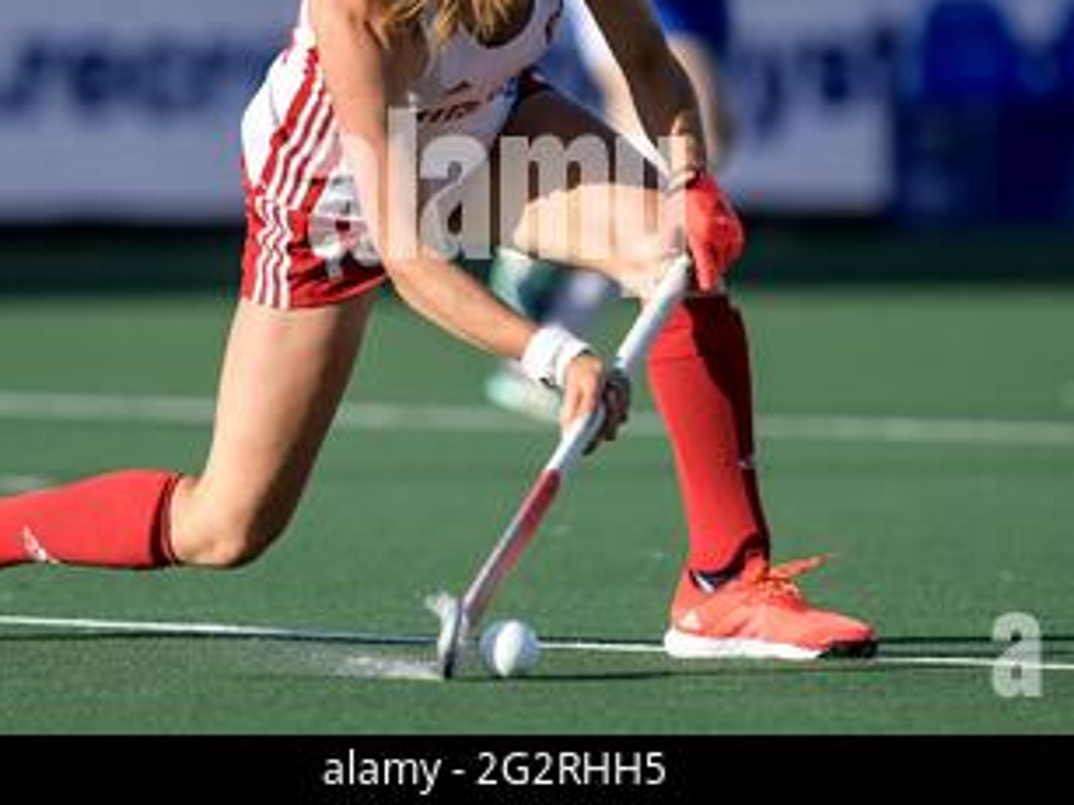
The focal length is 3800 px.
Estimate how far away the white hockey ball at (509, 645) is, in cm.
633.2
